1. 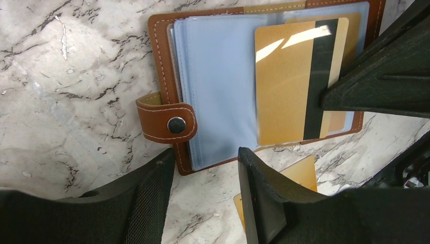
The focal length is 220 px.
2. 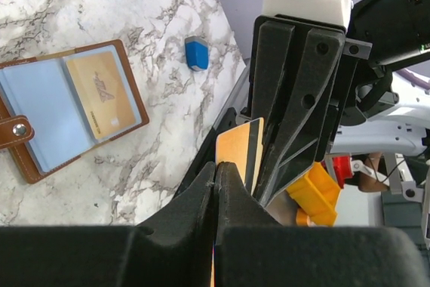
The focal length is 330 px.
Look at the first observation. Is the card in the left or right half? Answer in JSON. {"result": "right"}
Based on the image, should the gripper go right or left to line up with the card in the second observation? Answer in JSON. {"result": "left"}
